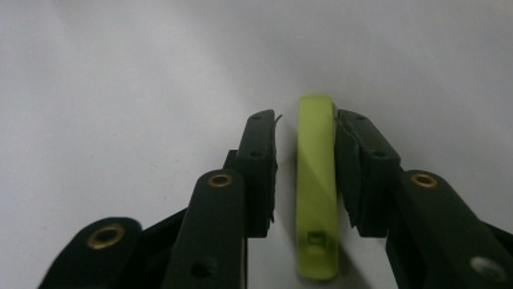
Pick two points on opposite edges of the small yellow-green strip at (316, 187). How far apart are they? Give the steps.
True size ~ 1.2 cm
Edges: (297, 187), (335, 187)
Apparent size = 335 - 297 = 38 px
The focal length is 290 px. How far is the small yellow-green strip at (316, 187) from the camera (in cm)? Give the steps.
Distance from the camera = focal length * true size / apparent size = 290 * 1.2 / 38 = 9.2 cm
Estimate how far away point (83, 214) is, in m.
0.112
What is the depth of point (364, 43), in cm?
13.6
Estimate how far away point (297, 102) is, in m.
0.125
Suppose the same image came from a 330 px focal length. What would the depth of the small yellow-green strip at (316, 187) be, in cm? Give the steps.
Distance from the camera = focal length * true size / apparent size = 330 * 1.2 / 38 = 10.4 cm
